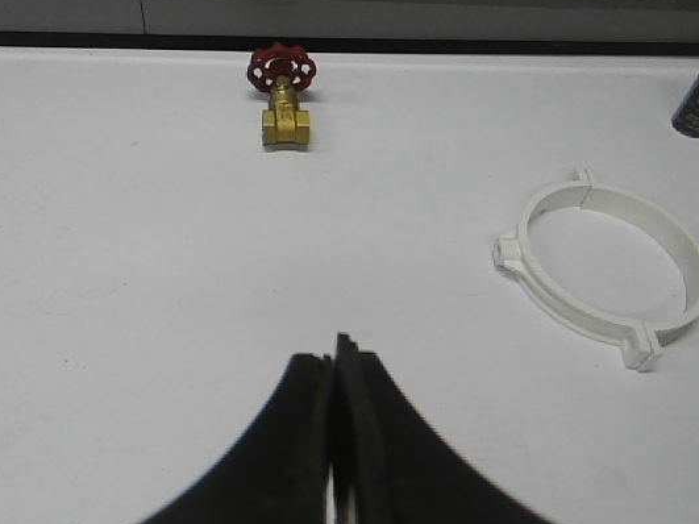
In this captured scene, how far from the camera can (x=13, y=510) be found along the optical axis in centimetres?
29.7

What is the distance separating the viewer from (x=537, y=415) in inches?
13.95

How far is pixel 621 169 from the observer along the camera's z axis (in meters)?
0.484

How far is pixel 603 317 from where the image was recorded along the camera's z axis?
1.249 ft

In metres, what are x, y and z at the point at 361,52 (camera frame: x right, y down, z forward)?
(0.010, -0.182, 0.558)

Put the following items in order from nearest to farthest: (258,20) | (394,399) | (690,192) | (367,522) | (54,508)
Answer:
(367,522) < (394,399) < (54,508) < (690,192) < (258,20)

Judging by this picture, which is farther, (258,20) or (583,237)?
(258,20)

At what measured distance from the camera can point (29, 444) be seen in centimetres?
31.7

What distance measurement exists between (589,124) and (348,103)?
0.624ft

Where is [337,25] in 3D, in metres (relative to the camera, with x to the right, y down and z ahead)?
(-0.010, -0.200, 0.543)

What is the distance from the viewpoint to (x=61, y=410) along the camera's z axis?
0.329 meters

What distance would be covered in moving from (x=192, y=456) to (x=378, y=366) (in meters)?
0.234

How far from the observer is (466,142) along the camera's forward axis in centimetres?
49.1

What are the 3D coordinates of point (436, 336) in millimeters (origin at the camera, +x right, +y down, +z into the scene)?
(51, 43, 380)

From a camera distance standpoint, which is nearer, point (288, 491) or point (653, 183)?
point (288, 491)

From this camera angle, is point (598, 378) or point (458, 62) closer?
point (598, 378)

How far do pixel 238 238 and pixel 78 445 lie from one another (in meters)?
0.154

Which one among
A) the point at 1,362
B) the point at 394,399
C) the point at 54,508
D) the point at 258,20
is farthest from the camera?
the point at 258,20

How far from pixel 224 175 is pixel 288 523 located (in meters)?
0.396

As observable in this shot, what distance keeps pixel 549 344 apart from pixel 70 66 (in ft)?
1.354

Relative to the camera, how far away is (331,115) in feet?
1.635

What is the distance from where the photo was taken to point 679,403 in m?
0.367

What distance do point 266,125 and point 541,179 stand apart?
20.2 cm
